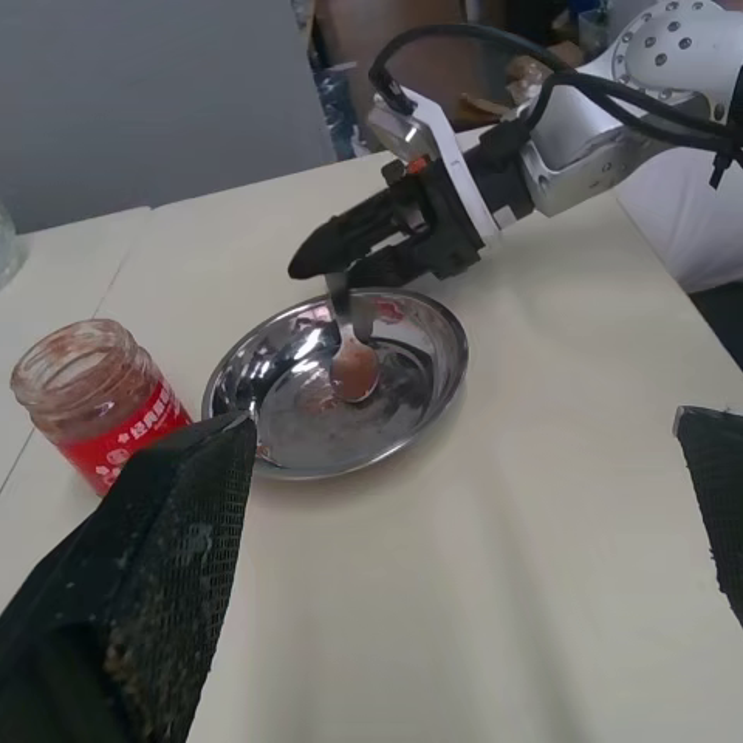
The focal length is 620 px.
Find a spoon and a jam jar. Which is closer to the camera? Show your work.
Spoon: at (353, 372), depth ~ 32.8 cm
Jam jar: at (96, 395), depth ~ 26.4 cm
Depths: 26.4 < 32.8
Closer: jam jar
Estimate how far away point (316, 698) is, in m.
0.221
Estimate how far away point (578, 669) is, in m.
0.210
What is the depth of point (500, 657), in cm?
21.9
